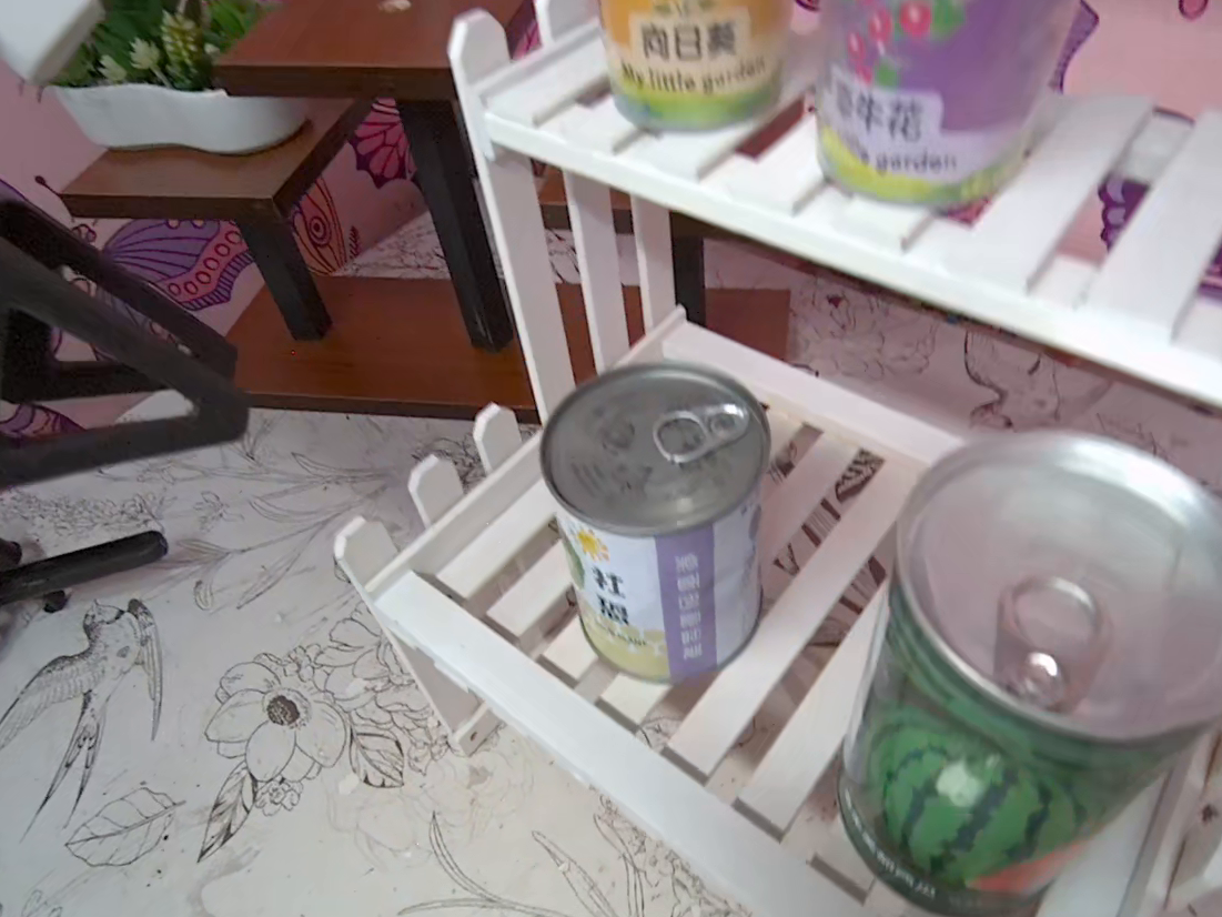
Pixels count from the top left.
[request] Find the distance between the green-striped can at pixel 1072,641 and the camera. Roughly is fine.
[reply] around 0.15 metres
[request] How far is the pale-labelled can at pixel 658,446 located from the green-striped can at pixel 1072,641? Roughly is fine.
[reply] around 0.14 metres
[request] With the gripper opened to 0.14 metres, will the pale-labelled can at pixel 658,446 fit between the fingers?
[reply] yep
